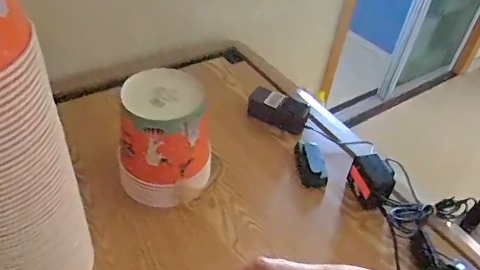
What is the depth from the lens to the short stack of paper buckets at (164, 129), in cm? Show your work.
Edges: (164, 67), (164, 207)
True span across the line of sight ≈ 23.8 cm
Span in the image = 207 − 67 = 140 px
Focal length ≈ 420 px
Distance = focal length × true span ÷ span in the image = 420 × 23.8 ÷ 140 = 71.4 cm
